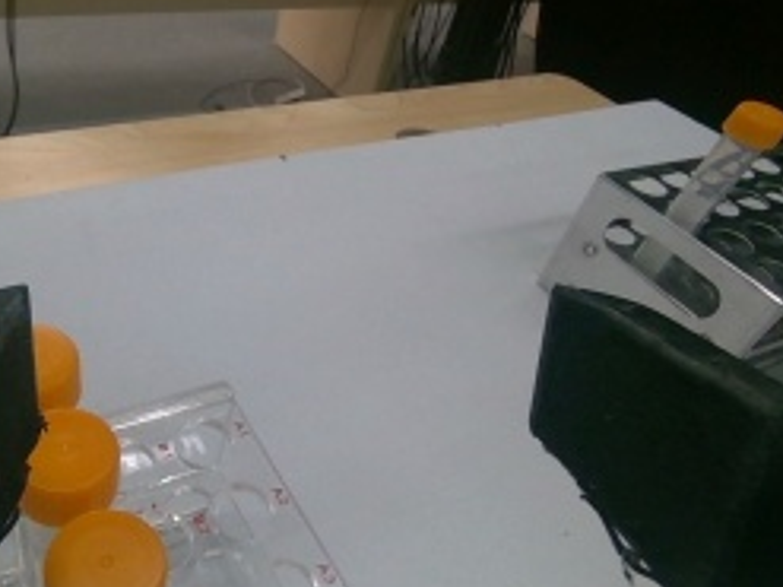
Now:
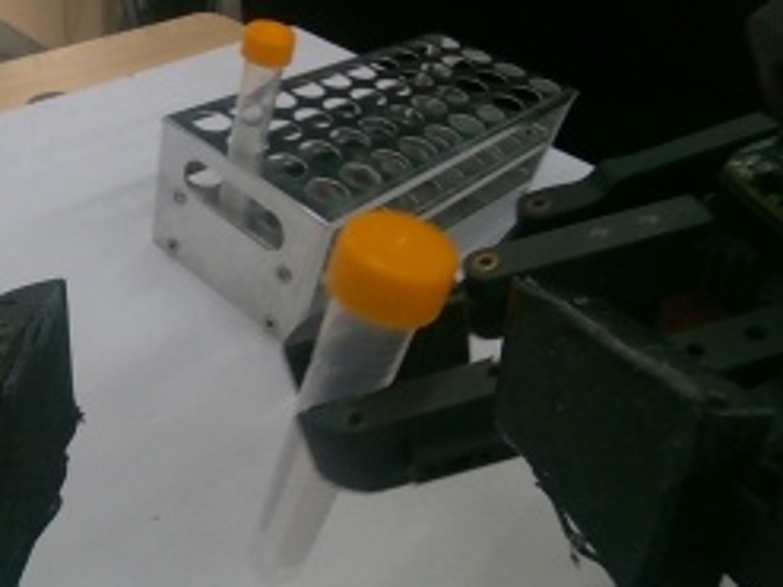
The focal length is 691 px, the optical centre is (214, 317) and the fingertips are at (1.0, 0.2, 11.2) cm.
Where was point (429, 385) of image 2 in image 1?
out of view
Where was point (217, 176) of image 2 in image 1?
[632, 237]
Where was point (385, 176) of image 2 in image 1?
out of view
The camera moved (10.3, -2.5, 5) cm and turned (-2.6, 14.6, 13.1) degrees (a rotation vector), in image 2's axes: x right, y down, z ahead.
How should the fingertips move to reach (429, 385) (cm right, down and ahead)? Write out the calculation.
Match in image 1: out of view, so can't triangulate
Depth by eye ≈ 12.8 cm
Right of the camera = (x − centre x) × depth / focal length = (429 − 214) × 12.8 / 691 = 4.0 cm
Down from the camera = (y − centre y) × depth / focal length = (385 − 317) × 12.8 / 691 = 1.3 cm
Offset = (right, down, depth) − fingertips = (4.0, 1.3, 12.8) − (1.0, 0.2, 11.2) = (3.0, 1.1, 1.6) cm
Between the fingers? maybe
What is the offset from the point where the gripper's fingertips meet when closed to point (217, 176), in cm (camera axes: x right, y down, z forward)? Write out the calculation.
Match in image 1: (632, 237)
Lens distortion: small
Corrected for the turn = (632, 237) rotated by (2.6, -14.6, -13.1) degrees = (395, 150)
Parallax in x = 395 − 217 = 178 px
Pixels from centre = 395 − 214 = 181 px
Depth = (focal length × move right − pixels from centre × move ahead) / parallax = (691 × 10.3 − 181 × 5) / 178 = (7117.3 − 905) / 178 = 6212.3 / 178 = 34.9 cm
Right of the camera = (x − centre x) × depth / focal length = (217 − 214) × 34.9 / 691 = 0.2 cm
Down from the camera = (y − centre y) × depth / focal length = (176 − 317) × 34.9 / 691 = -7.1 cm
Offset = (right, down, depth) − fingertips = (0.2, -7.1, 34.9) − (1.0, 0.2, 11.2) = (-0.8, -7.3, 23.7) cm
Between the fingers? no
